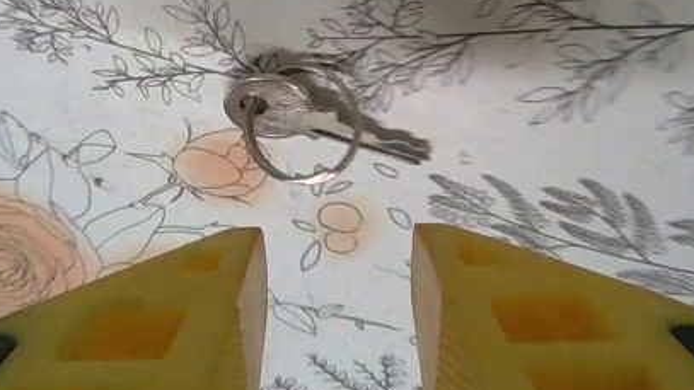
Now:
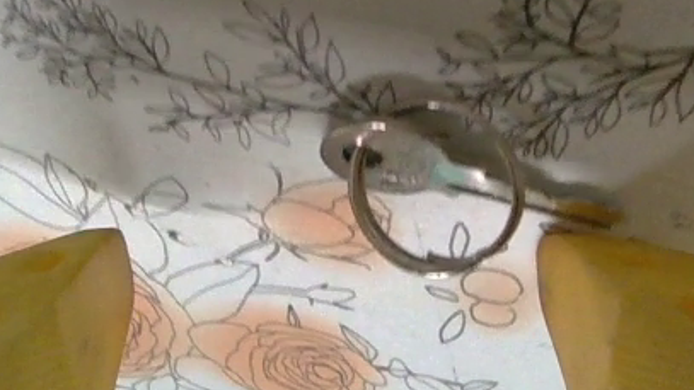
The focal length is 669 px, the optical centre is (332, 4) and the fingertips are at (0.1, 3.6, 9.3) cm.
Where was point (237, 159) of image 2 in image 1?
[159, 113]
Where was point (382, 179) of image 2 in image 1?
[266, 125]
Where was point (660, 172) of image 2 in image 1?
[450, 121]
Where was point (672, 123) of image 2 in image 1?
[456, 85]
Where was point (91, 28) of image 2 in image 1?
[60, 6]
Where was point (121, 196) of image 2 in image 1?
[60, 148]
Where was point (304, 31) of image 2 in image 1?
[219, 14]
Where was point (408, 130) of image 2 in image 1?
[286, 84]
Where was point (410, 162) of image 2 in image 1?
[286, 111]
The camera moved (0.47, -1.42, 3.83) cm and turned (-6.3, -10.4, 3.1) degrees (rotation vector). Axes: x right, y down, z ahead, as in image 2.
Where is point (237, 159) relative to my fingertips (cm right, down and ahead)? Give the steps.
Match in image 1: (159, 113)
Lens distortion: small
Without the rotation = (159, 113) rotated by (6.3, 10.4, -3.1) degrees = (289, 42)
Parallax in y = 42 - 159 = -117 px
Pixels from centre = 42 - 4 = 38 px
Depth = (focal length * move down - pixels from centre * move ahead) / parallax = (669 * (-1.42) - 38 * 3.83) / (-117) = (-949.98 - 145.54) / (-117) = -1095.52 / (-117) = 9.4 cm
Right of the camera = (x - centre x) * depth / focal length = (237 - 332) * 9.4 / 669 = -1.3 cm
Down from the camera = (y - centre y) * depth / focal length = (159 - 4) * 9.4 / 669 = 2.2 cm
From the fingertips = (right, down, depth) - fingertips = (-1.3, 2.2, 9.4) - (0.1, 3.6, 9.3) = (-1.4, -1.4, 0.1) cm
Would closing now pinch that exact spot? maybe
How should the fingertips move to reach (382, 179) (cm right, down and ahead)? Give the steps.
Match in image 1: (266, 125)
Lens distortion: small
Without the rotation = (266, 125) rotated by (6.3, 10.4, -3.1) degrees = (392, 50)
Parallax in y = 50 - 179 = -129 px
Pixels from centre = 50 - 4 = 46 px
Depth = (focal length * move down - pixels from centre * move ahead) / parallax = (669 * (-1.42) - 46 * 3.83) / (-129) = (-949.98 - 176.18) / (-129) = -1126.16 / (-129) = 8.7 cm
Right of the camera = (x - centre x) * depth / focal length = (382 - 332) * 8.7 / 669 = 0.7 cm
Down from the camera = (y - centre y) * depth / focal length = (179 - 4) * 8.7 / 669 = 2.3 cm
From the fingertips = (right, down, depth) - fingertips = (0.7, 2.3, 8.7) - (0.1, 3.6, 9.3) = (0.6, -1.3, -0.6) cm
Would closing now pinch that exact spot? maybe
